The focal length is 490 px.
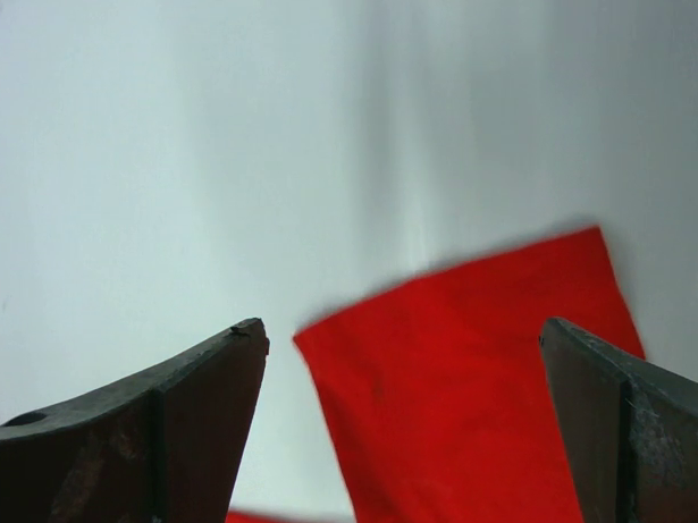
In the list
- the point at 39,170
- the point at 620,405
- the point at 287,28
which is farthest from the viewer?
the point at 39,170

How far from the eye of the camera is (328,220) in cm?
25.3

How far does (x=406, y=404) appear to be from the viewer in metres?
0.258

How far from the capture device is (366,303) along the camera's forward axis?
255mm

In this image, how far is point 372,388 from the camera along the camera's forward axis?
10.44 inches

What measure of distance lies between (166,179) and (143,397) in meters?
0.231

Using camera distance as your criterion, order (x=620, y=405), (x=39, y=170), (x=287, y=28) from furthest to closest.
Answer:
(x=39, y=170) → (x=287, y=28) → (x=620, y=405)

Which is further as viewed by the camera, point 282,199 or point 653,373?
point 282,199

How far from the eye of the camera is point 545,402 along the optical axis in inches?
8.80

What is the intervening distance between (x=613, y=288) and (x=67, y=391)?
1.280 feet

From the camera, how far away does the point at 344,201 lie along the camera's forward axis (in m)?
0.246

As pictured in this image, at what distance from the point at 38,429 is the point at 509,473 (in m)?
0.226

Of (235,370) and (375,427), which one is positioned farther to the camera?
(375,427)

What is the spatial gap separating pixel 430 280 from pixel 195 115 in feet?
0.510

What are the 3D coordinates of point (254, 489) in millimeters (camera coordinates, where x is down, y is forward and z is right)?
(150, 328, -61)

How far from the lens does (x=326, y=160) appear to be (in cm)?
24.6

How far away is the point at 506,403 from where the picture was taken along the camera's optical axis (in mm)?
232

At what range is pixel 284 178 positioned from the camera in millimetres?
259

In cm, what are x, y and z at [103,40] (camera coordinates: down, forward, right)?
(-12.5, 29.3, -13.7)

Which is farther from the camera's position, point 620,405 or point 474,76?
point 474,76

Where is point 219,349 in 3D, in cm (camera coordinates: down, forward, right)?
(2.1, 11.7, -2.9)

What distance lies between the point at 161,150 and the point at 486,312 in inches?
7.98

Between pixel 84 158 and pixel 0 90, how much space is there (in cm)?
7.9
